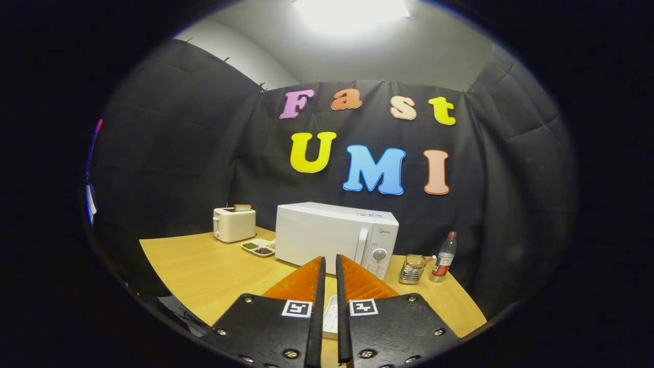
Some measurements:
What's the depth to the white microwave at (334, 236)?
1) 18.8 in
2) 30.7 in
1
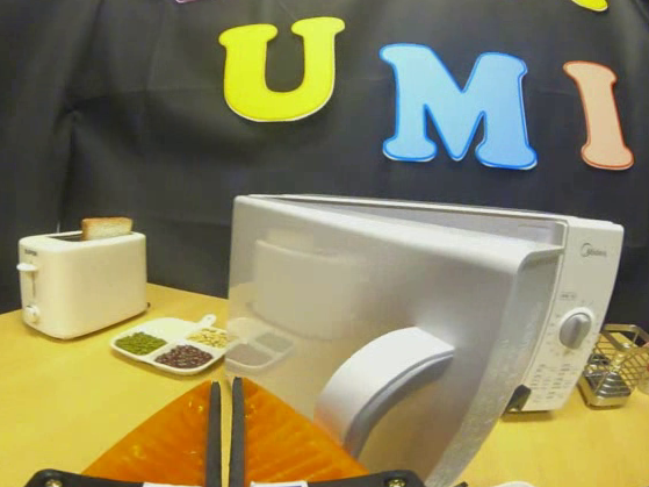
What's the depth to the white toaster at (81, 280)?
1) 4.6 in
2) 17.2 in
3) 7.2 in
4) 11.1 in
2
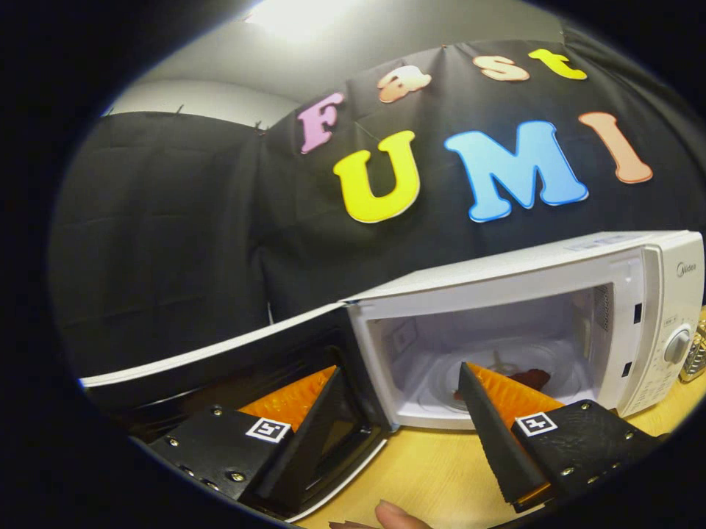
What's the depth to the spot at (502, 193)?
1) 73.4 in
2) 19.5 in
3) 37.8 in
2
